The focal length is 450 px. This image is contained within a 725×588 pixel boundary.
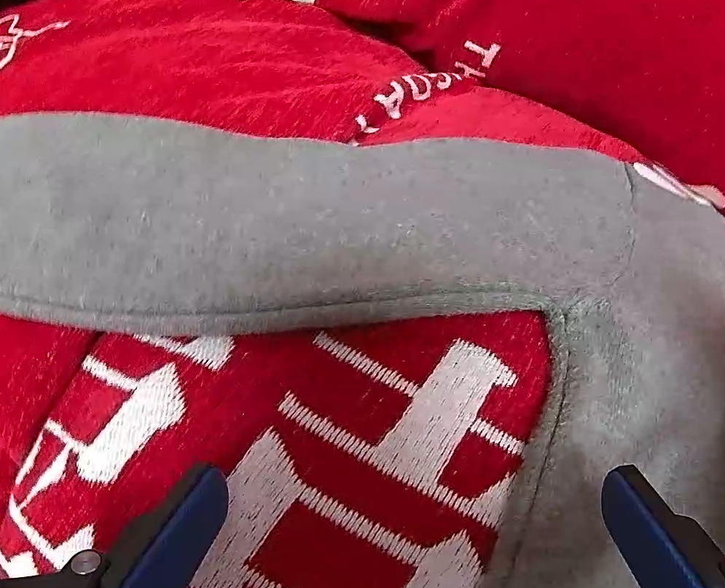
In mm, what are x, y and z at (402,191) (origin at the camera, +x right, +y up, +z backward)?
(18, 48, -203)

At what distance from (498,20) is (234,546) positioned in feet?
1.33

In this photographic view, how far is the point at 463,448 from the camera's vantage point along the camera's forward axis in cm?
12.9

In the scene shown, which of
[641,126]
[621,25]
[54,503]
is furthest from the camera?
[641,126]

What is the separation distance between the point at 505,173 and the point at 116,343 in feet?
0.65

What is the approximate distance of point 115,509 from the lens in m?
0.11

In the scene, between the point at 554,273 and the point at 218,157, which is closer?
the point at 554,273

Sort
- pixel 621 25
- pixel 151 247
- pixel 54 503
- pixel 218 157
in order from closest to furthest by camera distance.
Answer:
pixel 54 503 < pixel 151 247 < pixel 218 157 < pixel 621 25

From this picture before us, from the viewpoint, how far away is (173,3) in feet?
0.95

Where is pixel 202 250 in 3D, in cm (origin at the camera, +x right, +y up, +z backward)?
(-6.1, 1.7, -16.4)

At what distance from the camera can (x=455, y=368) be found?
0.481 feet

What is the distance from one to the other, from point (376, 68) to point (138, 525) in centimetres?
33.9

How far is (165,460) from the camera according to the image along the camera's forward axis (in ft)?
0.40

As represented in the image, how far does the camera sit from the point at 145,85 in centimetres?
23.2

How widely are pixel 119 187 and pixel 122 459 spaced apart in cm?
11.7

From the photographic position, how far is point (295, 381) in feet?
0.46

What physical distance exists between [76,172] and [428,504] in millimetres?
200

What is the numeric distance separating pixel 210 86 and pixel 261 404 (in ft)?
0.68

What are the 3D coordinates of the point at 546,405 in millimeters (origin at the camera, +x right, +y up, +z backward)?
(60, -36, -136)

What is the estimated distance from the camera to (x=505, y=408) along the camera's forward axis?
13.9 centimetres

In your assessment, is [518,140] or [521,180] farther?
[518,140]

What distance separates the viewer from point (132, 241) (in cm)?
16.1
